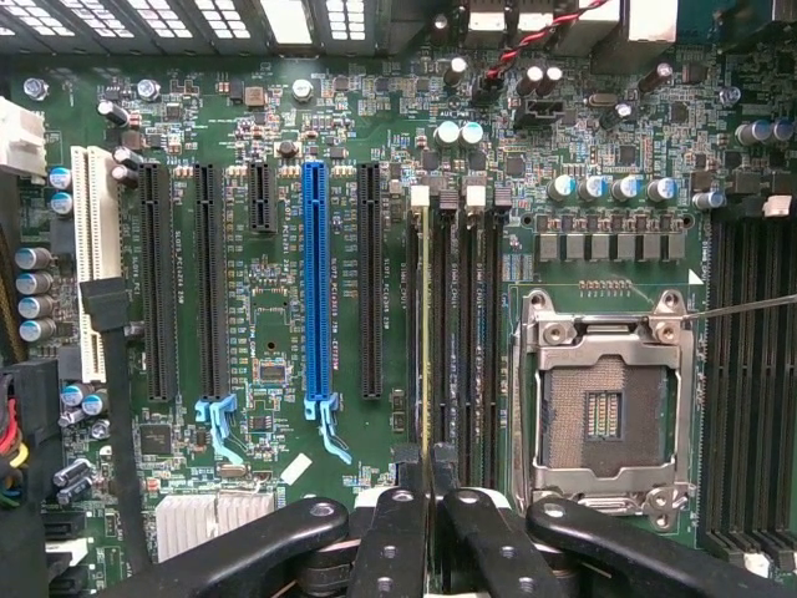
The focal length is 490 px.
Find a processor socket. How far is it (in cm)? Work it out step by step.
Pixel: (605, 405)
Opposite edges: (512, 409), (691, 409)
Size in the image = 691 − 512 = 179 px
Real size ≈ 7.6 cm
Depth = focal length × real size ÷ size in the image = 490 × 7.6 ÷ 179 = 20.8 cm
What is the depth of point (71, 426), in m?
0.194
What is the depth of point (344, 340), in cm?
19.7
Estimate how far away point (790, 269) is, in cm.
20.3
